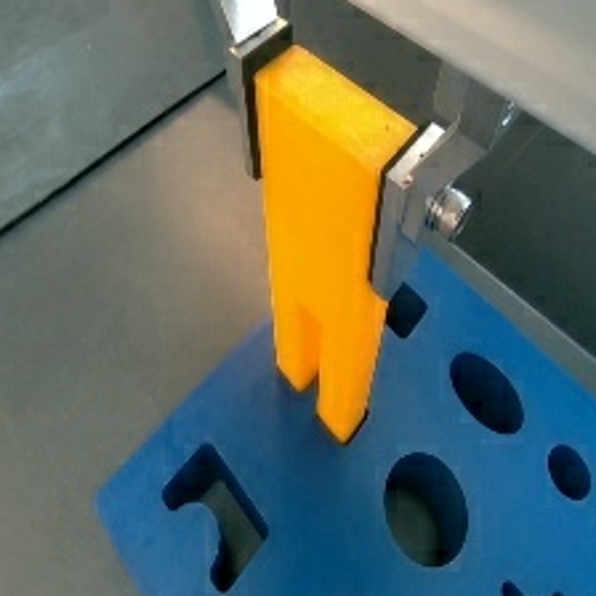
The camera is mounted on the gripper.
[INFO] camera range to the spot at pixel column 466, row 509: 21.0 centimetres.
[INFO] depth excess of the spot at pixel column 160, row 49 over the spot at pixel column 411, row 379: 17.5 centimetres.
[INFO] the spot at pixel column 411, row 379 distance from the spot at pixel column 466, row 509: 5.9 centimetres.
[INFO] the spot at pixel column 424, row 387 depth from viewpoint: 24.0 centimetres.
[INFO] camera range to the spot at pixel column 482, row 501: 21.2 centimetres.
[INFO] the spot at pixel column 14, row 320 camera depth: 30.8 centimetres.
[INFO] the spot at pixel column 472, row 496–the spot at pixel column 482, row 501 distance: 0.6 centimetres.
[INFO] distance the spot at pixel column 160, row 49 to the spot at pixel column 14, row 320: 23.9 centimetres.
